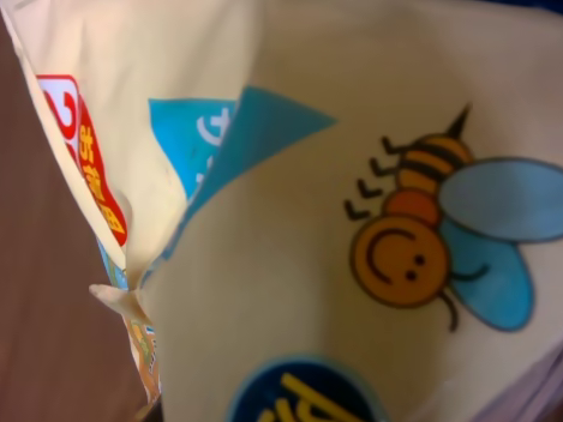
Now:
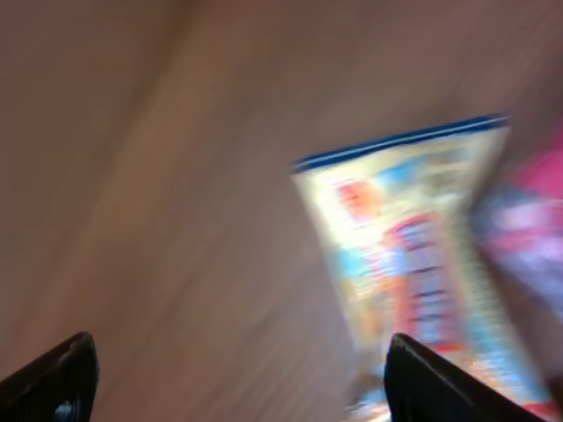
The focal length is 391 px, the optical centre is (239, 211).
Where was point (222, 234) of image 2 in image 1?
[64, 287]
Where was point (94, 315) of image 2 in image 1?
out of view
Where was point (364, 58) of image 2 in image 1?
out of view
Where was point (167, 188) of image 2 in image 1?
out of view
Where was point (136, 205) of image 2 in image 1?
out of view
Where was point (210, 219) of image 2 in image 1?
[43, 271]
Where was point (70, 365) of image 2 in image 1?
on the gripper
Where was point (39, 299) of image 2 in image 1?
out of view
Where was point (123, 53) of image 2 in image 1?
out of view
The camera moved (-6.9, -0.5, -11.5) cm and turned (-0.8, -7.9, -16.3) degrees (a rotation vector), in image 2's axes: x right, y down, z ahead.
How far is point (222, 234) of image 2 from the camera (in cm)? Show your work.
Same point in image 1: (64, 287)
Lens distortion: small
With the camera's turn undone = (64, 287) rotated by (0.8, 7.9, 16.3) degrees = (112, 236)
Shift in x = 112 - 222 = -110 px
Pixels from centre = 112 - 239 = -127 px
Depth = (focal length * move right - pixels from centre * move ahead) / shift = (391 * (-6.9) - (-127) * (-11.5)) / (-110) = (-2697.9 - 1460.5) / (-110) = -4158.4 / (-110) = 37.8 cm
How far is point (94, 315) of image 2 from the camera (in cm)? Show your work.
Same point in image 1: out of view, so can't triangulate
Depth: about 45.5 cm
